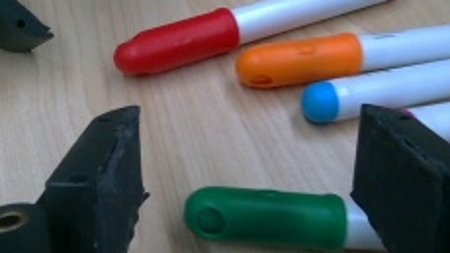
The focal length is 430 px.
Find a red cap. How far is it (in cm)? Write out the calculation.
Location: (182, 42)
Opposite edges: (117, 61), (237, 26)
Size in the image = sqrt((237 - 117)**2 + (61 - 26)**2) = 125 px
True size ~ 4.7 cm
Distance = focal length * true size / size in the image = 430 * 4.7 / 125 = 16.2 cm
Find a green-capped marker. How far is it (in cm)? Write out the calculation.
Location: (231, 214)
Opposite edges: (282, 245), (286, 192)
Size in the image = sqrt((286 - 282)**2 + (245 - 192)**2) = 53 px
True size ~ 1.5 cm
Distance = focal length * true size / size in the image = 430 * 1.5 / 53 = 12.2 cm
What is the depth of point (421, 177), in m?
0.07
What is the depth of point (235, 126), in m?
0.16
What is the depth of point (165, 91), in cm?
16.2
